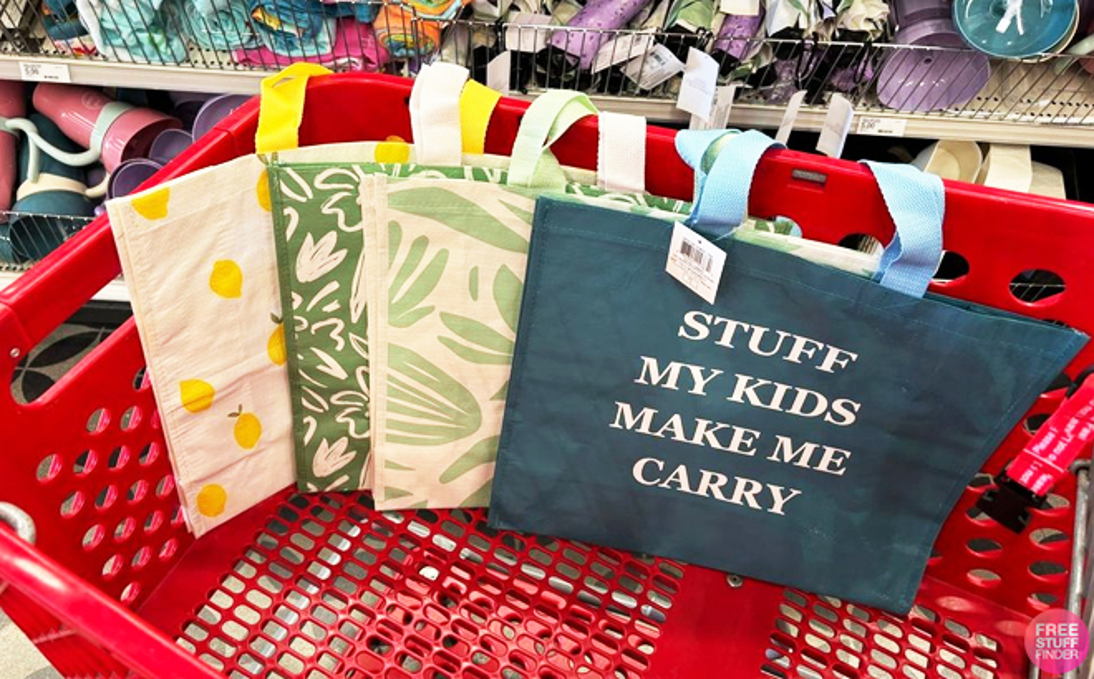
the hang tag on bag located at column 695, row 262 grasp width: 4.7 centimeters
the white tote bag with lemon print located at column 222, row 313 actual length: 40.0 centimeters
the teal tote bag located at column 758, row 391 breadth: 44.3 centimeters
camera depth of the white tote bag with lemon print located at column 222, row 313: 104.0 centimeters
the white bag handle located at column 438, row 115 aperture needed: 4.1 centimeters
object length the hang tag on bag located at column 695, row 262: 6.9 centimeters
